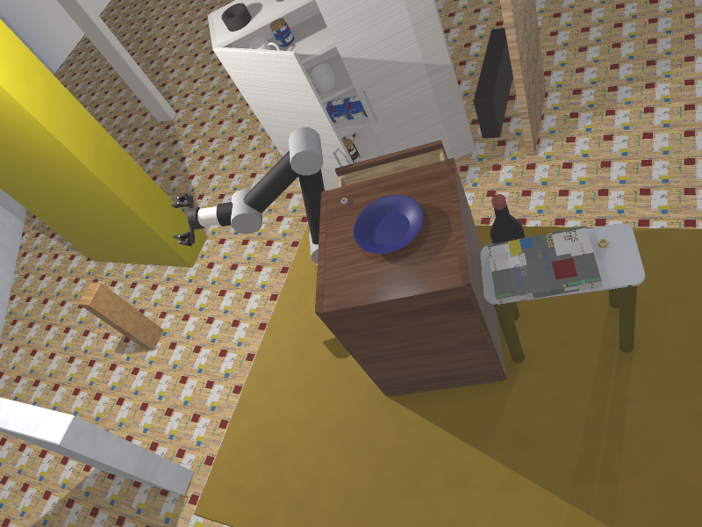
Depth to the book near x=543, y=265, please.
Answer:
3.6 ft
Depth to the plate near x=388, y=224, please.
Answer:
3.7 ft
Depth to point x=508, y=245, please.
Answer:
3.8 ft
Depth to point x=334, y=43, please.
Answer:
7.4 ft
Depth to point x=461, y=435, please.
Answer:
4.2 ft
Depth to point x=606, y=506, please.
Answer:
3.6 ft
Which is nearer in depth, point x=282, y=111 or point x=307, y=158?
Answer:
Point x=307, y=158
